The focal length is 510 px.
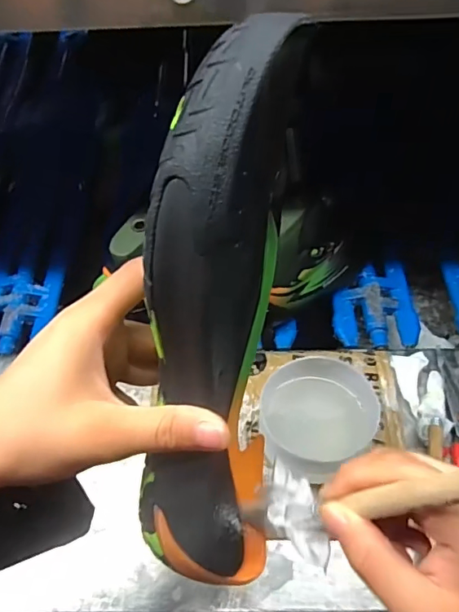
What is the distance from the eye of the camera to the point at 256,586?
403mm

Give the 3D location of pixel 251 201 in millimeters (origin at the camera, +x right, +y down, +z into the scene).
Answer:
(10, -49, 241)

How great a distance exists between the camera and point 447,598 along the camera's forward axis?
187 mm

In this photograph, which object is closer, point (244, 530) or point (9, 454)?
point (9, 454)

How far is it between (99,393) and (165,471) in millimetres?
45

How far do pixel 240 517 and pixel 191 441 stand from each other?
102mm

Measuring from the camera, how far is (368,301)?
23.53 inches

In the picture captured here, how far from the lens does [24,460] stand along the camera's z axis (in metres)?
0.190

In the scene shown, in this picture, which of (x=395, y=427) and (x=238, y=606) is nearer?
(x=238, y=606)

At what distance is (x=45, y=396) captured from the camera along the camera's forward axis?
0.193 m

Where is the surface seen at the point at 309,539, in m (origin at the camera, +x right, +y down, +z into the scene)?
(0.038, 0.114, 0.243)

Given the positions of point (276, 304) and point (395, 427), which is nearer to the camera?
point (395, 427)

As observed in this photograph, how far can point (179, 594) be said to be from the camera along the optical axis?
0.399 metres

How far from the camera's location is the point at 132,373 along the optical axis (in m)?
0.248

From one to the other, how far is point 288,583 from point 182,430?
0.916ft

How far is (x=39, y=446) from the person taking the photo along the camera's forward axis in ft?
0.621

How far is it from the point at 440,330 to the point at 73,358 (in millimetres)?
601

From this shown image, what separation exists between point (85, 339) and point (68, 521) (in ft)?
0.354

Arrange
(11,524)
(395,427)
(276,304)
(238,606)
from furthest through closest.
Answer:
(276,304)
(395,427)
(238,606)
(11,524)

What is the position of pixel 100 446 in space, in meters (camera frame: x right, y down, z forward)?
(-0.050, 0.055, 0.193)

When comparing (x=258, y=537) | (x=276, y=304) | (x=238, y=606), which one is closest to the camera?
(x=258, y=537)

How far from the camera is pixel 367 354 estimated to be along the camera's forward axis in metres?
0.514
